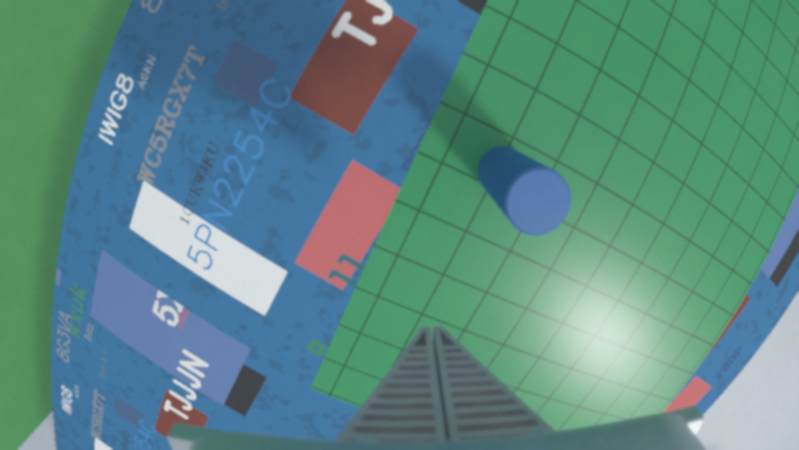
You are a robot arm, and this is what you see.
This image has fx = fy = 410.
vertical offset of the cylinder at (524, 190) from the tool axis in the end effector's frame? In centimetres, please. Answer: Go 4.9 cm up.
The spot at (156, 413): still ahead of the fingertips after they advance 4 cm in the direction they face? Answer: yep
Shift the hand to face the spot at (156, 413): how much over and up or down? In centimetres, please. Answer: About 20.5 cm left and 14.3 cm down.
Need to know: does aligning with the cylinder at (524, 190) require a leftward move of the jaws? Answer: nope
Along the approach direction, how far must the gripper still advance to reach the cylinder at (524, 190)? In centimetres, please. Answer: That'd be 1.2 cm.
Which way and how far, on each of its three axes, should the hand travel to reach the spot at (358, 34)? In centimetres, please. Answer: Travel 3.1 cm left, 11.1 cm up and 7.6 cm forward.
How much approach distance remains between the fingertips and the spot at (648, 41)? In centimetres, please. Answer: 7.2 cm ahead.
